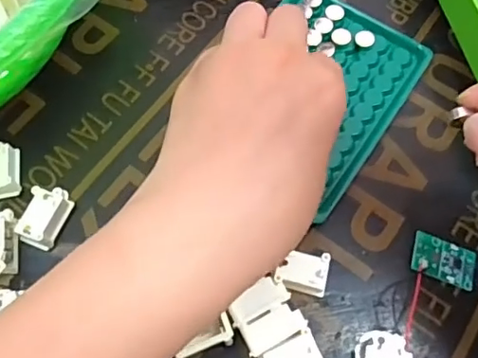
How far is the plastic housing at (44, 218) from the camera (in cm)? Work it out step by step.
Opposite edges: (57, 187), (32, 246)
True size ≈ 3.2 cm
Size in the image = sqrt((57 - 32)^2 + (246 - 187)^2) = 64 px
Focal length ≈ 540 px
Depth = focal length * true size / size in the image = 540 * 3.2 / 64 = 27.0 cm
